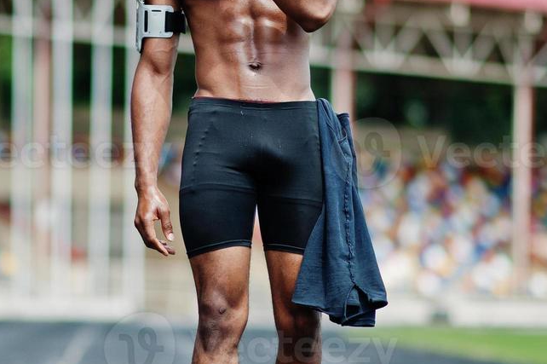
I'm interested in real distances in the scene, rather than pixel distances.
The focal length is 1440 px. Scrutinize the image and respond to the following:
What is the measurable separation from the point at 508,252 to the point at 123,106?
14.4 m

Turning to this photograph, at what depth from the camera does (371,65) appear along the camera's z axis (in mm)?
42197

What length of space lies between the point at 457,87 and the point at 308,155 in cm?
5282

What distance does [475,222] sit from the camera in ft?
151

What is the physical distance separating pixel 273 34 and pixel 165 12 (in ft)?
1.22

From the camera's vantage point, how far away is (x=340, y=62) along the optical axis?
41460 mm

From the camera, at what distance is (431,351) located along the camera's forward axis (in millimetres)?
22739

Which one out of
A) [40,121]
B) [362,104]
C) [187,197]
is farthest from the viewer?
[362,104]

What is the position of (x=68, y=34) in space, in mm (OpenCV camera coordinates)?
(-5153, -3710, 35997)

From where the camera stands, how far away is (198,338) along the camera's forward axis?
4729mm

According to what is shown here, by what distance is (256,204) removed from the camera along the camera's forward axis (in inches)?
191

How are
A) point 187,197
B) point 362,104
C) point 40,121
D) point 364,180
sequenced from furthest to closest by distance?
point 362,104 > point 364,180 > point 40,121 > point 187,197

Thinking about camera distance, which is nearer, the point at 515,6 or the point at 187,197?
the point at 187,197

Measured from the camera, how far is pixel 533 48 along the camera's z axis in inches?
1785

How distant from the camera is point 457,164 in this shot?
50.3m

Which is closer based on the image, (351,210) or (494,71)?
(351,210)

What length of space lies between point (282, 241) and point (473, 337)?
82.1 feet

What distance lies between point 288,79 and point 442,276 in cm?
3828

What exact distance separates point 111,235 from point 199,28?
4054 cm

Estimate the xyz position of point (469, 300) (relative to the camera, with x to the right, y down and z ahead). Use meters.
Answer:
(5.22, 3.15, 38.64)

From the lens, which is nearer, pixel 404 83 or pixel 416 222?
pixel 416 222

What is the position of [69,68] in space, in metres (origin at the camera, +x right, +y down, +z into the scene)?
(-5.10, -2.83, 35.78)

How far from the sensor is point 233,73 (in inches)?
191
